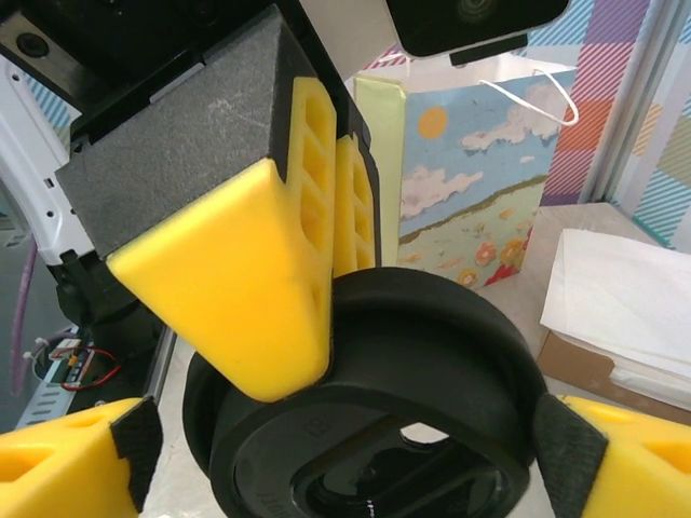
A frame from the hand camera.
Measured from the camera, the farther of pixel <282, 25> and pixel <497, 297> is pixel <497, 297>.
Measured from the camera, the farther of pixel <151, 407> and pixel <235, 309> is pixel <151, 407>.
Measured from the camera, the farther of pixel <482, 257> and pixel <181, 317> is pixel <482, 257>.
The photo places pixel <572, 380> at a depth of 17.2in.
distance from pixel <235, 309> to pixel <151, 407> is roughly 1.5in
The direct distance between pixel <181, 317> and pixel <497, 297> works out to 21.2in.
